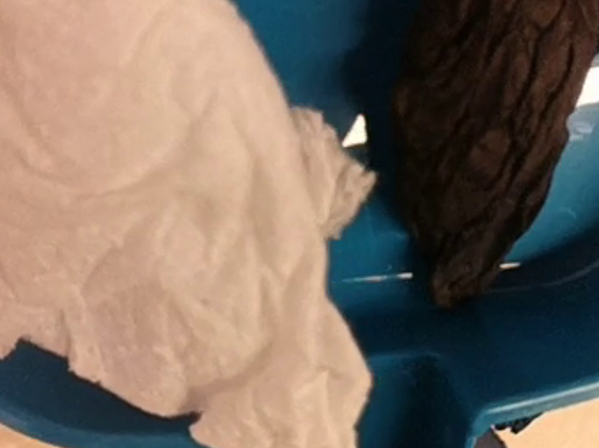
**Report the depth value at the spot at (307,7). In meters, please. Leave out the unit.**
0.115

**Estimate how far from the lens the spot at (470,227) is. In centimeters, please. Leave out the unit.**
10.4

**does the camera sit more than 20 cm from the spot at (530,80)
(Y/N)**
N.

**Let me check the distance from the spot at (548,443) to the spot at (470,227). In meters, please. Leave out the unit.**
0.197

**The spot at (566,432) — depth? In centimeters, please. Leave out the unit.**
25.7

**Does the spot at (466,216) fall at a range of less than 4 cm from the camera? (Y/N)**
N.

